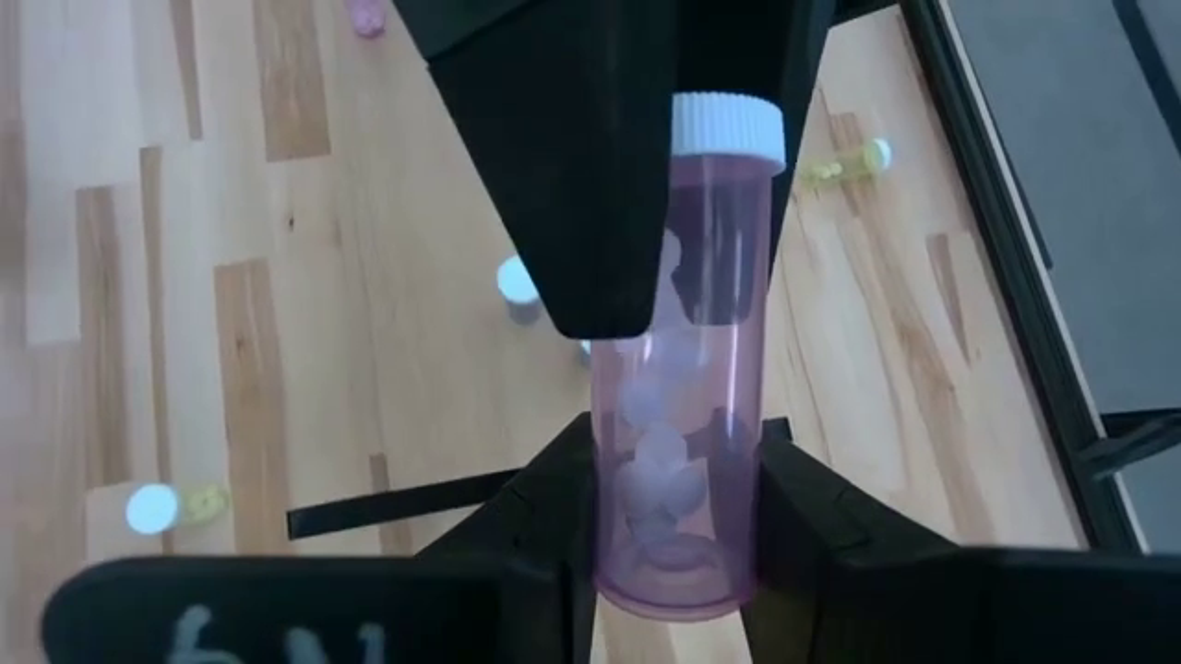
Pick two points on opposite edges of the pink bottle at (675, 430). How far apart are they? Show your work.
Actual size ~ 6.7 cm
Endpoints: (662, 619), (699, 93)
Size in pixels = sqrt((699 - 662)**2 + (619 - 93)**2) = 527 px
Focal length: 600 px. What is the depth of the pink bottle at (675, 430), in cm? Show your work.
Distance = focal length * actual size / size in pixels = 600 * 6.7 / 527 = 7.6 cm
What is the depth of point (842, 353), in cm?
45.0
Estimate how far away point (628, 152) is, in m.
0.063
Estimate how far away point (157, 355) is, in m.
0.403
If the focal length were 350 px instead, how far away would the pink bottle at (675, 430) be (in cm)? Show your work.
Distance = focal length * actual size / size in pixels = 350 * 6.7 / 527 = 4.4 cm
